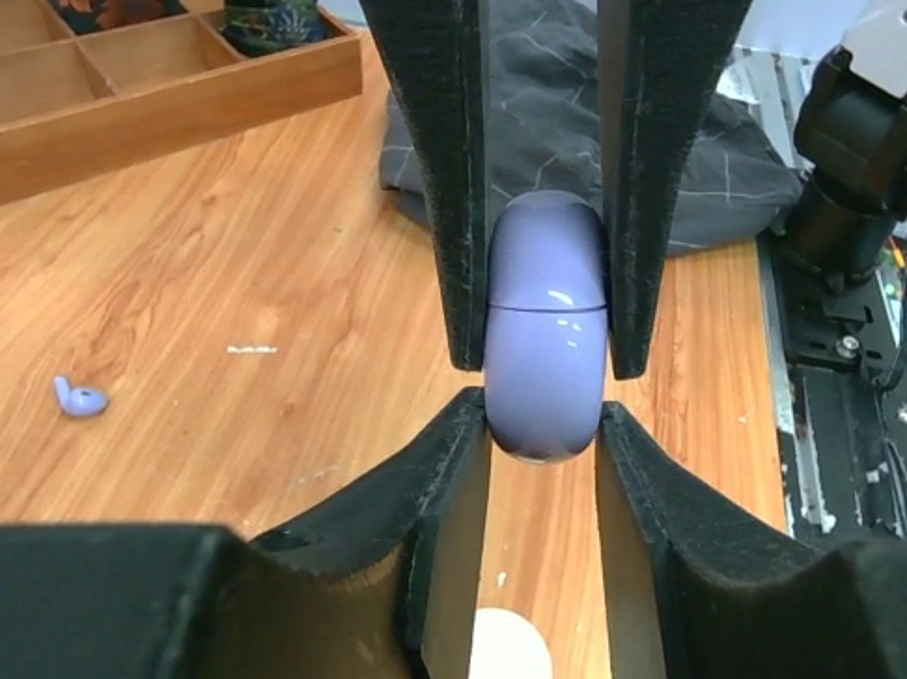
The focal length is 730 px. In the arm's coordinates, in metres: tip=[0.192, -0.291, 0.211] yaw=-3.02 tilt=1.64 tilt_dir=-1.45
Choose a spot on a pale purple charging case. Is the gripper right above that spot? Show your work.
Pale purple charging case: pixel (549, 319)
Going straight down, the gripper lands at: (537, 408)
Gap right in the image ≈ -0.001 m
Gap up in the image ≈ -0.014 m (as if seen from straight overhead; perspective puts the point's pixel above the landing spot)
Image right, in the arm's axes = (cos(yaw), sin(yaw)) = (cos(-3.02), sin(-3.02)) = (-0.993, -0.121)
Image up, in the arm's axes = (-sin(yaw), cos(yaw)) = (0.121, -0.993)
Move = gap right × image right + gap up × image up = -0.001 × (-0.993, -0.121) + (-0.014) × (0.121, -0.993) = (-0.001, 0.014) m
Goal = tip + move = (0.192, -0.291) + (-0.001, 0.014) = (0.191, -0.277) m
Length of the move = √((-0.001)² + 0.014²) = 0.014 m
Lined up (within 0.02 m)? 0.014 < 0.02, so yes
